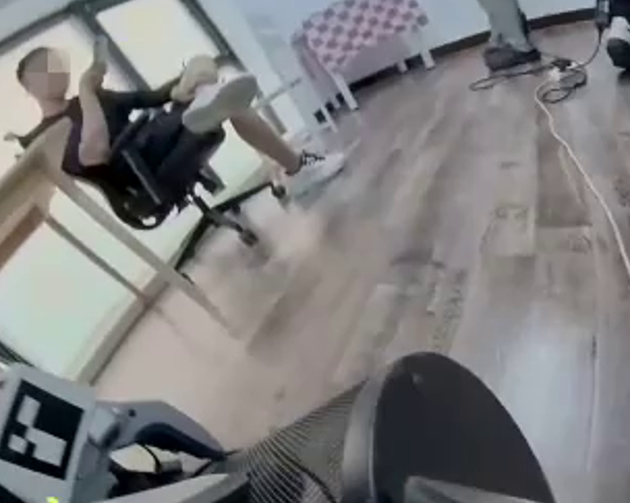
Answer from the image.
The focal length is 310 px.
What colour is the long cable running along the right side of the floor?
White or cream

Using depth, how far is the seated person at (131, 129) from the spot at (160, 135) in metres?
0.13 metres.

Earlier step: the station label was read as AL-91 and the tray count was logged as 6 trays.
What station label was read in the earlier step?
The station label was read as AL-91.

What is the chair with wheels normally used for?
It is used for sitting, usually at a desk.

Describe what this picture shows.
A tilted view of a room with a wood-look floor, where a person in dark clothes sits in an office chair by a table, with a checked cloth and another person's legs in the background and dark equipment in the foreground.

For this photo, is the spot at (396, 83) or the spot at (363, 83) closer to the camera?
The spot at (396, 83).

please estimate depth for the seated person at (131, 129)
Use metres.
1.17 metres.

